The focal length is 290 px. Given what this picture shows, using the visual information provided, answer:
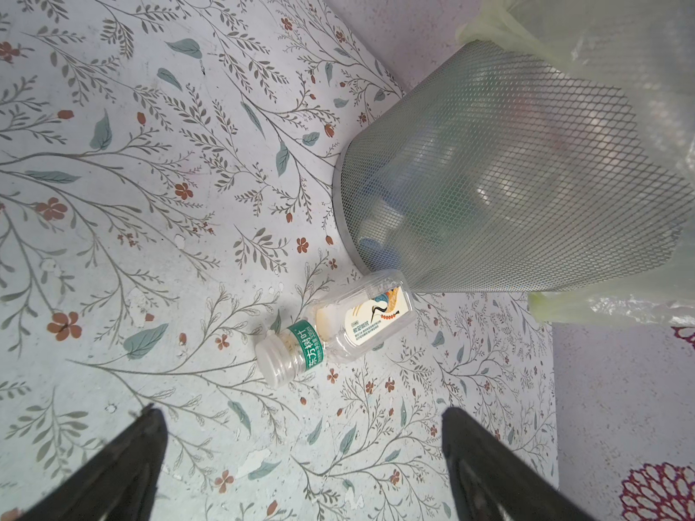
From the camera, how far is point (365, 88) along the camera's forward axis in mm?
431

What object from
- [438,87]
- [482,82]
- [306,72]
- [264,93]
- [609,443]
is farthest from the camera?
[609,443]

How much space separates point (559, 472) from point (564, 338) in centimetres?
27.1

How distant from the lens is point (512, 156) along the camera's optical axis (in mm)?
215

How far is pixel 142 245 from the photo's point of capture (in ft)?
0.689

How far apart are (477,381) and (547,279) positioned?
0.313 metres

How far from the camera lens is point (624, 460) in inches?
25.92

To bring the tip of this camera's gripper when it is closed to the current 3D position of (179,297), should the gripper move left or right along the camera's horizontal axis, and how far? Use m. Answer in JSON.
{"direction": "left", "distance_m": 0.125}

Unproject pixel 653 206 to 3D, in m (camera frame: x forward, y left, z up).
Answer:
(0.173, -0.154, 0.026)

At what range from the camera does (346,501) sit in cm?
30.5

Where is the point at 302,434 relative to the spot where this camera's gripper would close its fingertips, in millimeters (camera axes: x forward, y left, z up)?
(188, 31, -108)

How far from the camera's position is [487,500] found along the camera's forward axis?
0.086 meters

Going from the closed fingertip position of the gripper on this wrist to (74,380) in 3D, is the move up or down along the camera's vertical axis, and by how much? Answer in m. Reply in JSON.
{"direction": "down", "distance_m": 0.025}

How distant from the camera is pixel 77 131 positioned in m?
0.191

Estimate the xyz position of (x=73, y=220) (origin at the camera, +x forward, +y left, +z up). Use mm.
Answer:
(183, 195, 27)

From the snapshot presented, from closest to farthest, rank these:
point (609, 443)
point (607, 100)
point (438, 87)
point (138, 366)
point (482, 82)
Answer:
1. point (607, 100)
2. point (138, 366)
3. point (482, 82)
4. point (438, 87)
5. point (609, 443)

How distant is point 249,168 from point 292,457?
265 millimetres

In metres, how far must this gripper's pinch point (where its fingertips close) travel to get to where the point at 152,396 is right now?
0.177

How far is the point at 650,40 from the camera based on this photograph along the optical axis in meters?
0.148

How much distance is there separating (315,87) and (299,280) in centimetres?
23.2

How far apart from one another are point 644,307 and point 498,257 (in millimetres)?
87

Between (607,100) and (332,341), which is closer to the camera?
(607,100)

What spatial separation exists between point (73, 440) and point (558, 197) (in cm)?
34.5

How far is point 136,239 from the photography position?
8.18 inches

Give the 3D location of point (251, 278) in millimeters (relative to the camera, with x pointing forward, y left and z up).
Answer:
(268, 93, -16)

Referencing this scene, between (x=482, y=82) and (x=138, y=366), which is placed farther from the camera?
(x=482, y=82)

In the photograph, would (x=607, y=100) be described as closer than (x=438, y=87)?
Yes
